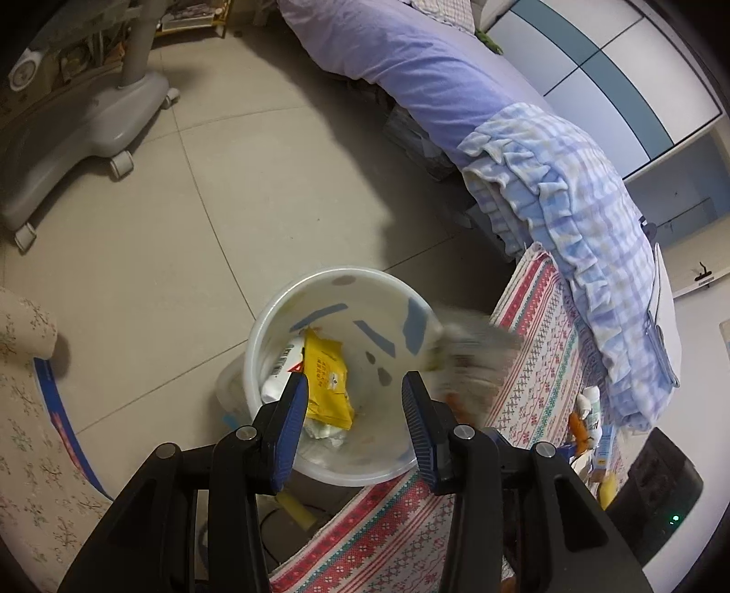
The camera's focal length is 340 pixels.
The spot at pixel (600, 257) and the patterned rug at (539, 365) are 24 centimetres apart.
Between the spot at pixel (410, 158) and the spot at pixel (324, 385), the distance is 80 centimetres.
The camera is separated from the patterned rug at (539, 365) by 33 centimetres.
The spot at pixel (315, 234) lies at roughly 64 centimetres from the camera.
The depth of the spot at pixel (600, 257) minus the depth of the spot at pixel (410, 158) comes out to -49 centimetres.
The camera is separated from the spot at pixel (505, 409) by 28 centimetres.
